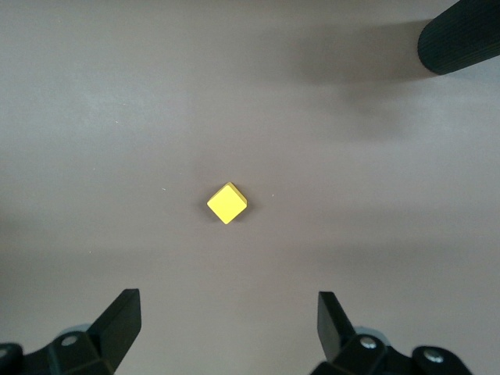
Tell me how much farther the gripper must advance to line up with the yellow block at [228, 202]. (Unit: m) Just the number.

0.343

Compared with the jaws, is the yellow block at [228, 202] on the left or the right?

left

